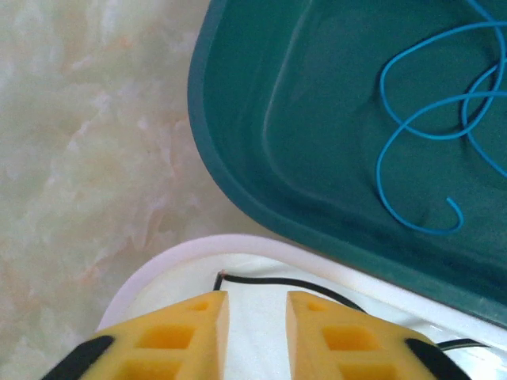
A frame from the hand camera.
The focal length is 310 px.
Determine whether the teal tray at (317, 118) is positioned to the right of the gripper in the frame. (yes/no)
yes

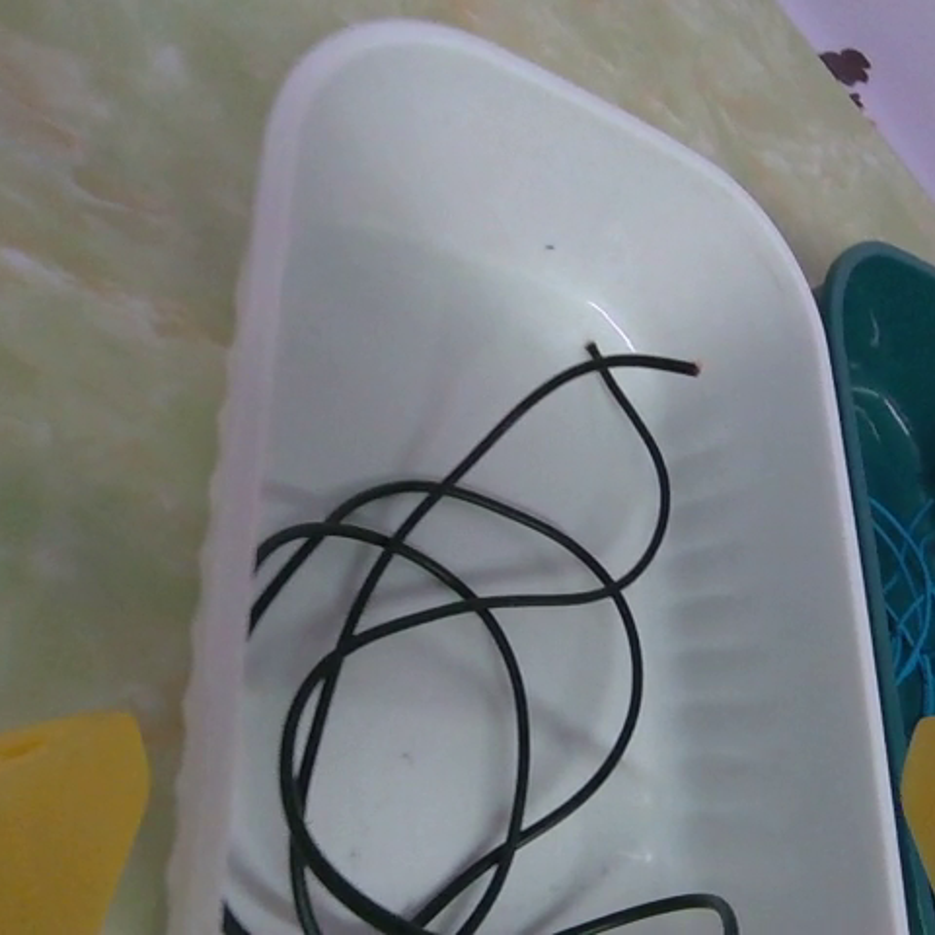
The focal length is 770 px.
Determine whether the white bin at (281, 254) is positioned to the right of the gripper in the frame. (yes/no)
no

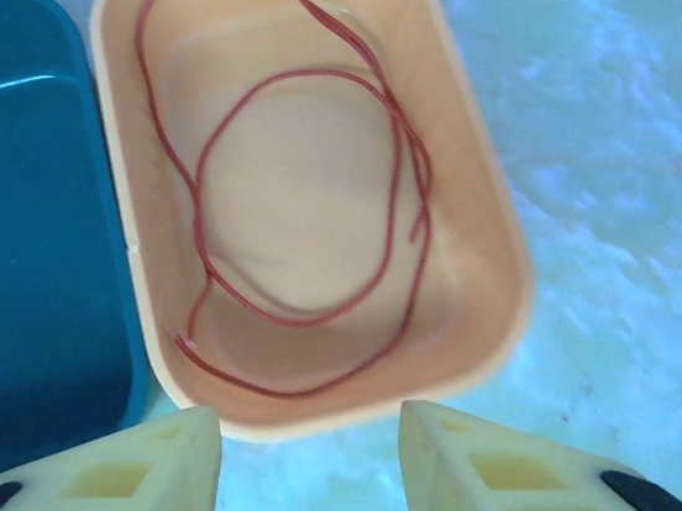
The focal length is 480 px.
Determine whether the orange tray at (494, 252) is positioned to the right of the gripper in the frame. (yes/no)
yes

